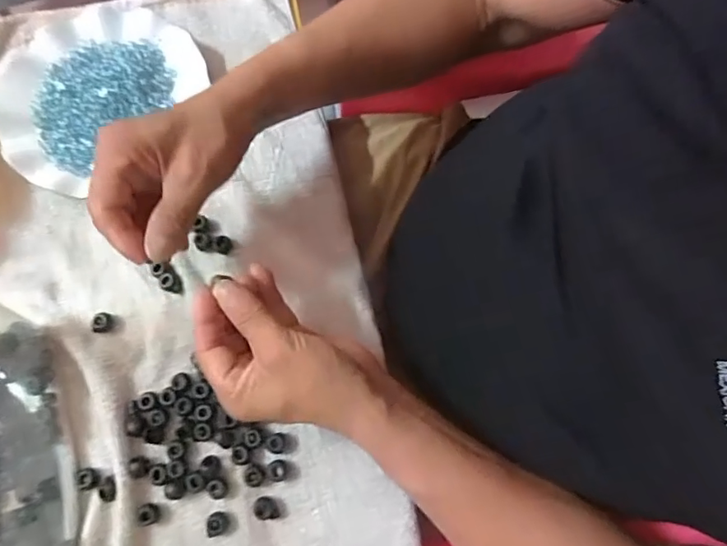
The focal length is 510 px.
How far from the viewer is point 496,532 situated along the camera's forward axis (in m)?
0.311

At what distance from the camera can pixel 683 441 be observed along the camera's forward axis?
366 millimetres

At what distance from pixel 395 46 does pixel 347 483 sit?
0.343 meters

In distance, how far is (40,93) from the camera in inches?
17.78

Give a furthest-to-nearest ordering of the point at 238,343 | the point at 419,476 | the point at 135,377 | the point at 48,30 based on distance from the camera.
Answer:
the point at 48,30 → the point at 135,377 → the point at 238,343 → the point at 419,476

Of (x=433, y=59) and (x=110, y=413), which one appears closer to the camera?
(x=110, y=413)

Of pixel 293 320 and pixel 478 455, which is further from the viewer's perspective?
pixel 293 320

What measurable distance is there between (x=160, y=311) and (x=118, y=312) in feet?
0.116

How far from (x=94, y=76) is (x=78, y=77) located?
1.6 cm

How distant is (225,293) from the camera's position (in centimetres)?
32.7

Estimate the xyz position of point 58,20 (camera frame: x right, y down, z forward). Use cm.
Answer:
(-28.8, -23.8, 48.0)

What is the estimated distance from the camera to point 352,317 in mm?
409

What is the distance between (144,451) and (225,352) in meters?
0.127

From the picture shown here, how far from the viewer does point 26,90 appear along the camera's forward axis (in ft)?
1.501

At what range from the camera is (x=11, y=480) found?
379 mm

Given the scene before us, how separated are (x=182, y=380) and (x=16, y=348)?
12.9 centimetres

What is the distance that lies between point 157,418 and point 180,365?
0.043 meters

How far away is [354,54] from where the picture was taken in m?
0.399

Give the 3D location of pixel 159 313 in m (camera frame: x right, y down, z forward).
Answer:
(-0.166, 0.033, 0.413)

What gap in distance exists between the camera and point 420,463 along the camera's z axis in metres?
0.308

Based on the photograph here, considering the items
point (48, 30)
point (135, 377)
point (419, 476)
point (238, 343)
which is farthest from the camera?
point (48, 30)

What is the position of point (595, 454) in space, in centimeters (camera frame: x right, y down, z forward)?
(17.5, 13.7, 38.3)

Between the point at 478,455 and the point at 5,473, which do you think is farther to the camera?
the point at 5,473
